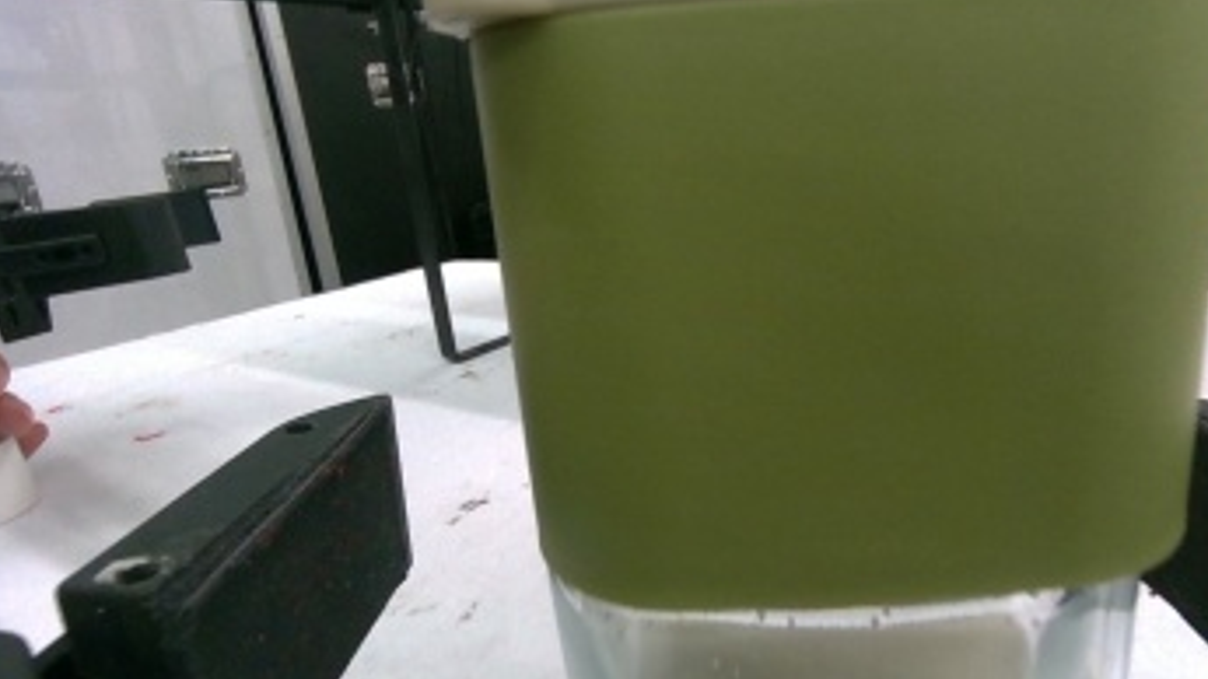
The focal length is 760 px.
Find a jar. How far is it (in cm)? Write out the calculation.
Position in the image: (852, 358)
Opposite edges: (519, 378), (1199, 378)
Size in the image = 1199 − 519 = 680 px
Physical size ≈ 5.3 cm
Distance = focal length × physical size / size in the image = 760 × 5.3 / 680 = 5.9 cm
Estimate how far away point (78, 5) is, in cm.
148.3
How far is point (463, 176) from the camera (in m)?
2.042
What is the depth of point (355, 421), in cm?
8.4
